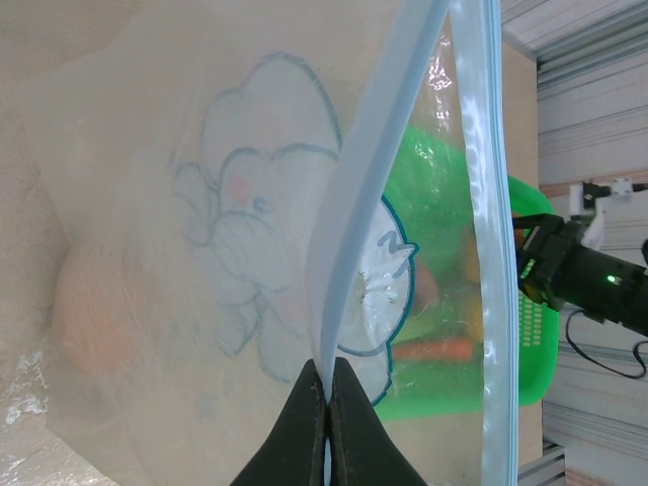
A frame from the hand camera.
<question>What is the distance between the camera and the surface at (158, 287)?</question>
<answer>12.2 in</answer>
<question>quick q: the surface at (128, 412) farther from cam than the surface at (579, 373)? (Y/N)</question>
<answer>N</answer>
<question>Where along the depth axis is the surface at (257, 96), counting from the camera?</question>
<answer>13.6 in</answer>
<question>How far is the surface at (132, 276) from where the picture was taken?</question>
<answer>11.9 in</answer>
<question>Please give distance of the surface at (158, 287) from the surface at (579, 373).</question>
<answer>28.9 in</answer>
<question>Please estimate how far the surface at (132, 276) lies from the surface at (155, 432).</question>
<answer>5.0 in</answer>
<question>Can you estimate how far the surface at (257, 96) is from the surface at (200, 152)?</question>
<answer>2.8 in</answer>
